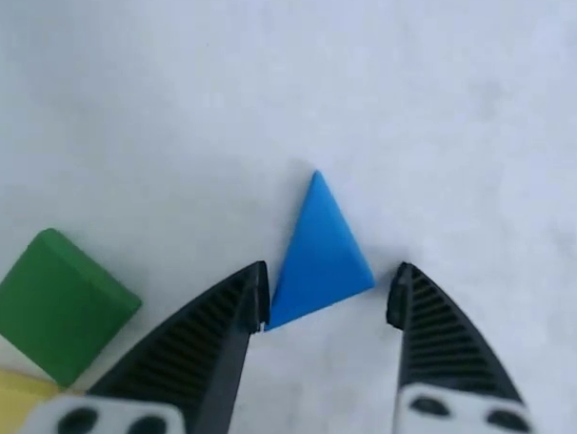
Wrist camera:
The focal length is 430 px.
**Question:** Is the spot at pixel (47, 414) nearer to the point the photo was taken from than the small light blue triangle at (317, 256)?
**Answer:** Yes.

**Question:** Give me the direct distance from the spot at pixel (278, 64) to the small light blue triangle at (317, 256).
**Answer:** 58 mm.

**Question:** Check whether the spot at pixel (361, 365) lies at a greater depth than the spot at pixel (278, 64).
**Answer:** Yes.

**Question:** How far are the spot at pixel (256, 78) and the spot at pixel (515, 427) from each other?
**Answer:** 105 mm.

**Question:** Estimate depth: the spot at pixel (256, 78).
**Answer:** 127 mm.

